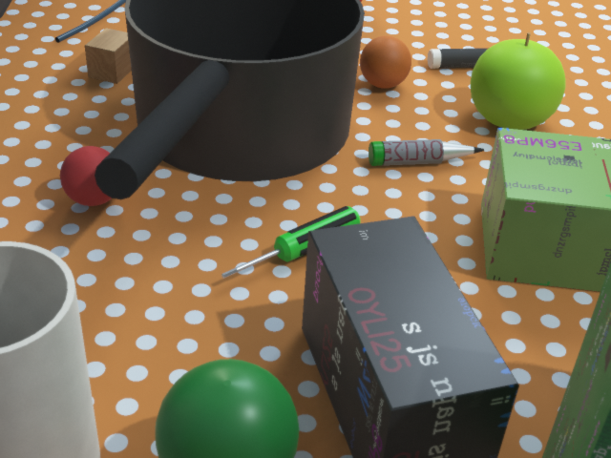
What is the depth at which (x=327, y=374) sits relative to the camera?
0.468 meters

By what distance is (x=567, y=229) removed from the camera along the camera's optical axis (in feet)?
1.720

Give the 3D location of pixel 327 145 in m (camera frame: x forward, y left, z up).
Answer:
(0.640, -0.016, 0.061)

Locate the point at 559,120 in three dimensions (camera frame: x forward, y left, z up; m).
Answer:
(0.713, -0.206, 0.088)

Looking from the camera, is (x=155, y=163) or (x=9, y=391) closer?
(x=9, y=391)

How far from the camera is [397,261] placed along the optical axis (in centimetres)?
45.0

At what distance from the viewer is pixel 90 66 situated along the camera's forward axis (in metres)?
0.720

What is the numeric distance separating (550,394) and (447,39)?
1.401 feet

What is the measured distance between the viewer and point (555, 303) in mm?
541

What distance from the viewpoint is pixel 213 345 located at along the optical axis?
49.9 centimetres

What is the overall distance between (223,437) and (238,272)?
0.182 m

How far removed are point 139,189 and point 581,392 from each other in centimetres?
35.2

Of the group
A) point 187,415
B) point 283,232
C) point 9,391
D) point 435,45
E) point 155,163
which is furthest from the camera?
point 435,45

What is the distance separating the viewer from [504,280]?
0.554 m

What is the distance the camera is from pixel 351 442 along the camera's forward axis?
0.441 meters

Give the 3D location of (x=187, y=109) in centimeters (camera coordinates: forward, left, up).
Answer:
(49.6, 6.6, 6.7)

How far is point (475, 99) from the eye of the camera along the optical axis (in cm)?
68.3

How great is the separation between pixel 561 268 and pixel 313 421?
19.0 centimetres

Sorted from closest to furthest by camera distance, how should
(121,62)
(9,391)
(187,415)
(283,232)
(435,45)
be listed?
(9,391) → (187,415) → (283,232) → (121,62) → (435,45)

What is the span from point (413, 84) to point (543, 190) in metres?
0.250

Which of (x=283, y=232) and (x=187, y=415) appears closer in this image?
(x=187, y=415)

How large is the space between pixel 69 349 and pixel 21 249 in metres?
0.053
